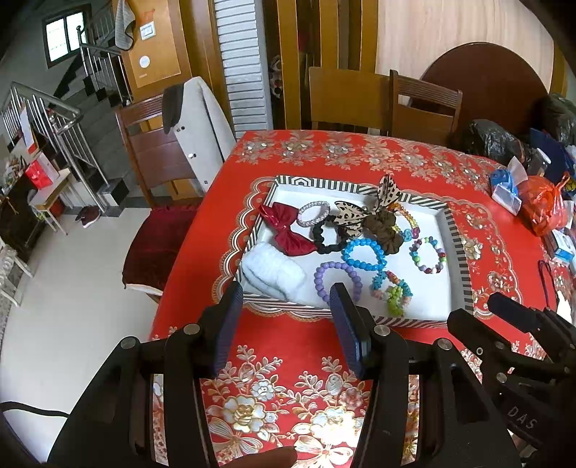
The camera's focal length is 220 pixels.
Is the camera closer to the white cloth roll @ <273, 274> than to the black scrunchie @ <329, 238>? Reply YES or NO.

YES

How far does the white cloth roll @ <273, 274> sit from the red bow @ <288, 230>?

~0.078 m

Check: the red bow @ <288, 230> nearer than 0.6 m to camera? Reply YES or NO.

YES

